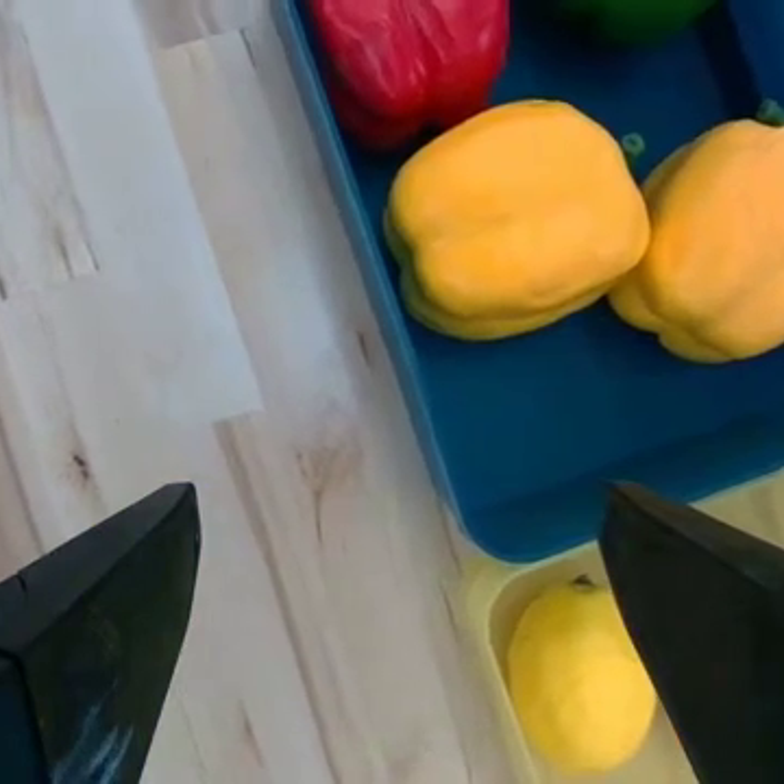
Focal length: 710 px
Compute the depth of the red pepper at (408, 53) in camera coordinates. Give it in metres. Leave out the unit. 0.224
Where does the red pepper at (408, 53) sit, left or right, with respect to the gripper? right
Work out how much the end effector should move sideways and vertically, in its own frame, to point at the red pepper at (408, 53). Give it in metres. right: 0.011; up: 0.081
